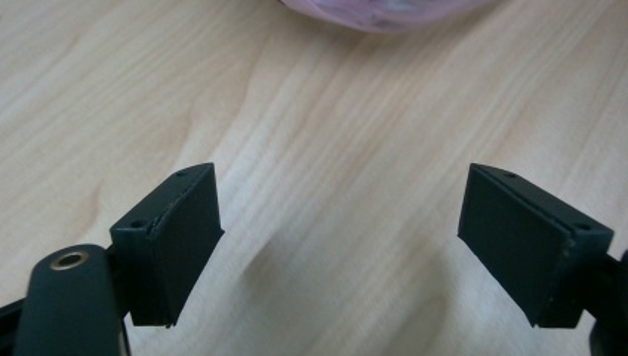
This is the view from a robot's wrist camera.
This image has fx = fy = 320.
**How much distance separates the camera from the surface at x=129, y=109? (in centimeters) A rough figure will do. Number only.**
15

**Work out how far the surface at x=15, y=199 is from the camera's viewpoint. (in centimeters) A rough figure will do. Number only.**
14

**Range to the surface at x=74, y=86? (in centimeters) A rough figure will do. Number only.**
16

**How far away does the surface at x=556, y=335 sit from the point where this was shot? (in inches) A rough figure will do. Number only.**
4

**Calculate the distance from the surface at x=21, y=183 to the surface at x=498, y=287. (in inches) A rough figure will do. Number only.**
8

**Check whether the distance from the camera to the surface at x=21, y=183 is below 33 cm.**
yes

